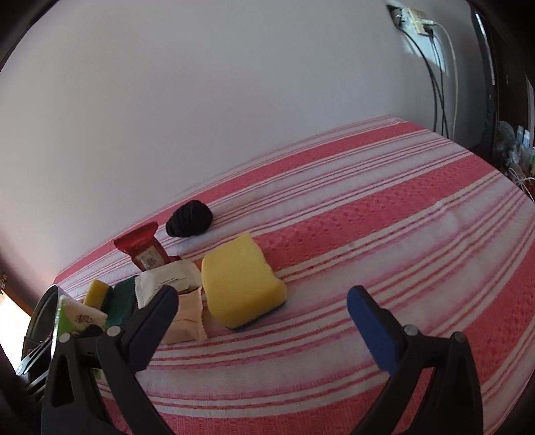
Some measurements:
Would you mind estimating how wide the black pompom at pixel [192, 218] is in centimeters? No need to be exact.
~4cm
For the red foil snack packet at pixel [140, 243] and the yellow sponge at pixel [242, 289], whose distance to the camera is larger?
The red foil snack packet
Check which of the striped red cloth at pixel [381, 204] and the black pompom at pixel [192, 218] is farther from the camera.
The black pompom
